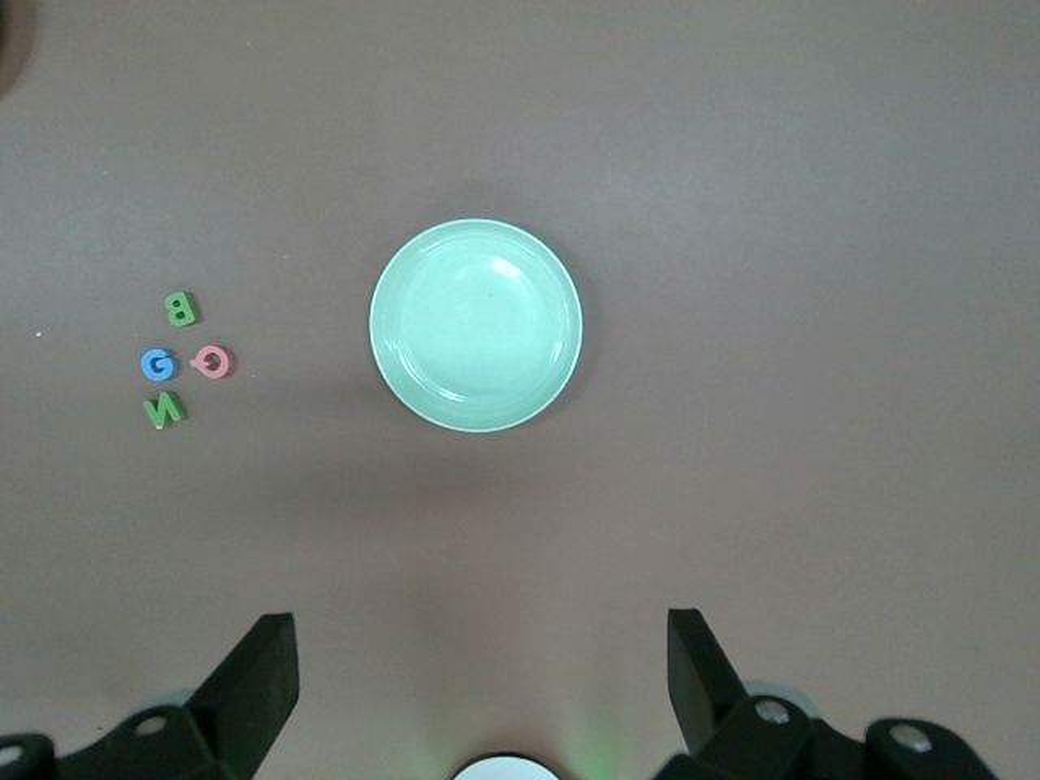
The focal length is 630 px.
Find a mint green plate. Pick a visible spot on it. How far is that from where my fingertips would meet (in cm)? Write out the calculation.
Where the fingertips would meet: at (482, 621), depth ≈ 16.4 cm
Mint green plate: at (475, 324), depth ≈ 60.6 cm
Ahead = object depth - fingertip depth = 60.6 - 16.4 = 44.2 cm
Right of the fingertips ≈ -3.6 cm
Down from the fingertips ≈ -12.6 cm
Straight-line distance = sqrt(ahead^2 + right^2 + down^2) = sqrt(44.2^2 + (-3.6)^2 + (-12.6)^2) = 46.1 cm
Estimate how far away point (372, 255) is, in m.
0.601
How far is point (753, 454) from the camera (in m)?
0.623
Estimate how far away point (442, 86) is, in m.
0.572
